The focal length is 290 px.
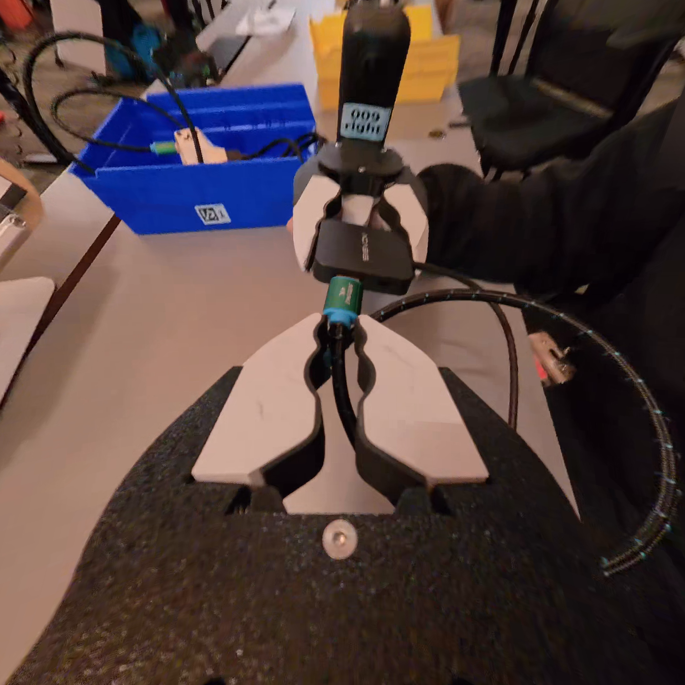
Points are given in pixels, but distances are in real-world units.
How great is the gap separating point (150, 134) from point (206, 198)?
234 millimetres

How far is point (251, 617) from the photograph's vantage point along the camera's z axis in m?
0.04

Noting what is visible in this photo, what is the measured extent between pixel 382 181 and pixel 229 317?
9.16 inches

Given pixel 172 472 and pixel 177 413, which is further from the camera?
pixel 177 413

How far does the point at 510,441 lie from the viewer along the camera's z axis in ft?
0.23

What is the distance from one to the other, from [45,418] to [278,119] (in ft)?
1.73

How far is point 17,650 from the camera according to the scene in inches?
8.31

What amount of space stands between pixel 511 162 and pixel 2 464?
1274mm

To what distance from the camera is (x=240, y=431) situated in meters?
0.07

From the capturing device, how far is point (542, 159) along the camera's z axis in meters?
0.91

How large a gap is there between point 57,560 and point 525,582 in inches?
14.04

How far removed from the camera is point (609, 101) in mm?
928

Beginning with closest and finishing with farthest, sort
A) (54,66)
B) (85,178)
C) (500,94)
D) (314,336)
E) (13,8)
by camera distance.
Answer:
(314,336), (85,178), (500,94), (54,66), (13,8)

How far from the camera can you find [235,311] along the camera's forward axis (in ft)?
1.18

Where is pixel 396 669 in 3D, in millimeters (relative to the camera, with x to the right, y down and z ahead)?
(7, 42, 37)

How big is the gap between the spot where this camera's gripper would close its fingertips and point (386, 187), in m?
0.16

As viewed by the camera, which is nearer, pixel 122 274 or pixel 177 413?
pixel 177 413

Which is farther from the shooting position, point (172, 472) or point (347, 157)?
point (347, 157)

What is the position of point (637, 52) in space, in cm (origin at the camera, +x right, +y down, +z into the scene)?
(84.3, -83.1, 82.2)

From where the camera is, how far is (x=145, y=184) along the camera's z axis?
0.36 meters

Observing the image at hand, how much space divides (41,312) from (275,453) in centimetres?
47.7

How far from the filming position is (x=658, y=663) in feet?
0.80

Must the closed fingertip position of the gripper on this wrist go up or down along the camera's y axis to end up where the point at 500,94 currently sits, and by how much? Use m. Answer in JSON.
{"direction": "up", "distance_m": 0.903}

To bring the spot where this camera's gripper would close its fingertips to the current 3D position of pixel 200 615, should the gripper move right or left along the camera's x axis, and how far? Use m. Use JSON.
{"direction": "left", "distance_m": 0.020}

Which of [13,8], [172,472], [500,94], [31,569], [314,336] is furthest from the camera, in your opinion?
[13,8]

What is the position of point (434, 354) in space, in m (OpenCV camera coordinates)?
(0.103, 0.013, 0.320)

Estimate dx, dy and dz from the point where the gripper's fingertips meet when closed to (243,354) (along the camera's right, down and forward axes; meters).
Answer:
(-0.113, 0.025, 0.186)
